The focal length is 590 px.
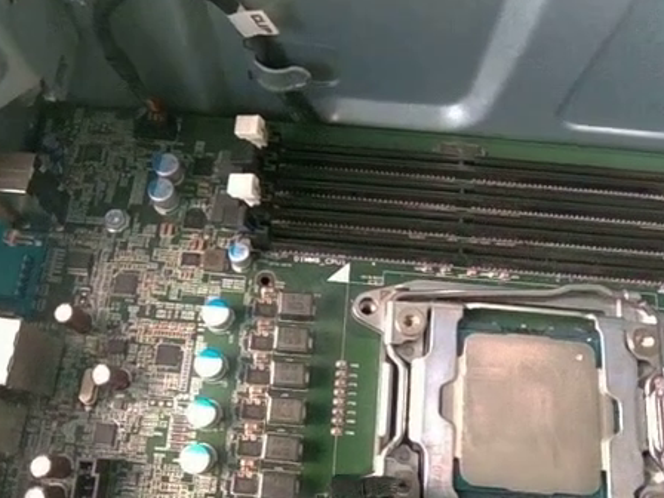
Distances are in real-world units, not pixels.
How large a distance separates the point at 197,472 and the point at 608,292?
0.431 ft

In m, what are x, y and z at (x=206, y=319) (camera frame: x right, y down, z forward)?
(-0.036, 0.020, 0.169)

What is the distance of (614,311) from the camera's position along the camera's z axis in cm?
17.8

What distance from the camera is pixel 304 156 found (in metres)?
0.193

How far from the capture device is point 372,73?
0.185m

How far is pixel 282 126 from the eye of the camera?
0.658 ft

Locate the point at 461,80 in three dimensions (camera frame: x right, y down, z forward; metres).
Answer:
(0.040, -0.052, 0.184)

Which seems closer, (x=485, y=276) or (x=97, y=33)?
(x=97, y=33)

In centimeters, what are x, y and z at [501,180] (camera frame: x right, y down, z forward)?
(5.6, -2.2, 19.4)

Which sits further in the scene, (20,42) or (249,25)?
(249,25)

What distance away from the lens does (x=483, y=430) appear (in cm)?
16.1

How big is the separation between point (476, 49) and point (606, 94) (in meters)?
0.043

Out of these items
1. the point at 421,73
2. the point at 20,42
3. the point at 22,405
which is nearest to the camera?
the point at 20,42

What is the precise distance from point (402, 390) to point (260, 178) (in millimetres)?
75

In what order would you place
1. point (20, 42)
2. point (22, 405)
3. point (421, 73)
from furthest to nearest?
1. point (421, 73)
2. point (22, 405)
3. point (20, 42)

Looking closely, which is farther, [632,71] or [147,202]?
[147,202]

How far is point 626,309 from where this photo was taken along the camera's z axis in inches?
6.99

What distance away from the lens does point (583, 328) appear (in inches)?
6.91

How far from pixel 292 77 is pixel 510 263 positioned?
8.8cm

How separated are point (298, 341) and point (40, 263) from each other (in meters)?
0.084

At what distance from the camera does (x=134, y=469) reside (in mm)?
162

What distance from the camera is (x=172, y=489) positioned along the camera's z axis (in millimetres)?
160

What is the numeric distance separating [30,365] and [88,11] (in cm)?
9.5
